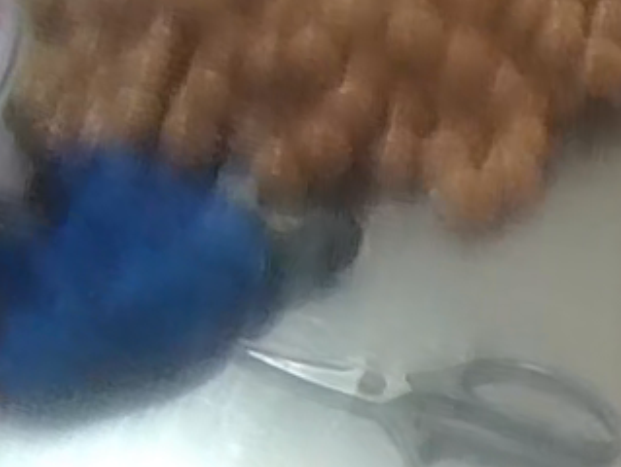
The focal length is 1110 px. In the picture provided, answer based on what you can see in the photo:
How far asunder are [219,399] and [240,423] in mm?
18

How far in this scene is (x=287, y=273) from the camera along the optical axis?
1.993 feet

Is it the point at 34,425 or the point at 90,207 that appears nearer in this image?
the point at 34,425

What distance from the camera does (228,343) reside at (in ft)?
1.90

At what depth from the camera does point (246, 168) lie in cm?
67.8

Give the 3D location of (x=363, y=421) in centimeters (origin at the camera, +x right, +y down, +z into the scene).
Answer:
(2.6, 9.2, 54.0)

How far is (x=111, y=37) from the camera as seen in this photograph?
0.74m

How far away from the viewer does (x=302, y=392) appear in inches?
21.85

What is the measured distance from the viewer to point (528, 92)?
68.1cm

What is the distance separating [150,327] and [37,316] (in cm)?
5.9

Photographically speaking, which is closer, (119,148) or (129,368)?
(129,368)

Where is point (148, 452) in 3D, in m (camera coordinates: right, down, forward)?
(-0.079, 0.107, 0.542)

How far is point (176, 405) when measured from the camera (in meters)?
0.56

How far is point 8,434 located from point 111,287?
95 millimetres

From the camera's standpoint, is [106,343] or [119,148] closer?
[106,343]

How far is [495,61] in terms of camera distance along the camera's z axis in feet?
2.23

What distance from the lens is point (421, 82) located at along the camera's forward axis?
67.2 cm

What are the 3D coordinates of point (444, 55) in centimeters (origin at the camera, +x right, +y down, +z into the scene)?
(8.2, -10.9, 67.4)

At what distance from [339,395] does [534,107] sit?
0.790 feet

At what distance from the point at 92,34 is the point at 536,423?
0.40m

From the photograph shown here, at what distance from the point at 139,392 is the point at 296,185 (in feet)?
0.57
